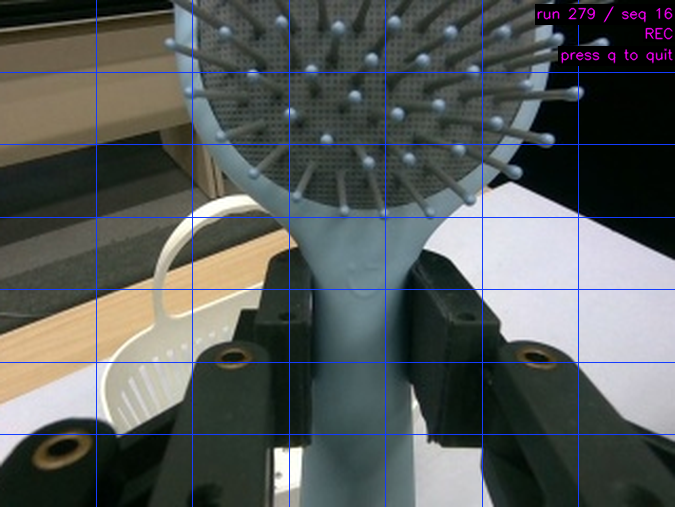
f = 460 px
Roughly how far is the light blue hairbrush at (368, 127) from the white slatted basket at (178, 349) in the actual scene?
204 millimeters
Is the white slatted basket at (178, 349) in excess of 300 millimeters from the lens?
no
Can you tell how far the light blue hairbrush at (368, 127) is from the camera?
82 millimeters
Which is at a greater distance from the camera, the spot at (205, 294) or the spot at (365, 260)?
the spot at (205, 294)
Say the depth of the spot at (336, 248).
88 millimeters
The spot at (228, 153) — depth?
83 millimeters
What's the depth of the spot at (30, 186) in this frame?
1965 millimeters
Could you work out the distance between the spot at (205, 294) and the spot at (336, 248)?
393 millimeters
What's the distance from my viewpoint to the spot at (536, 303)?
399 millimeters
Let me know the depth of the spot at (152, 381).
243 millimeters
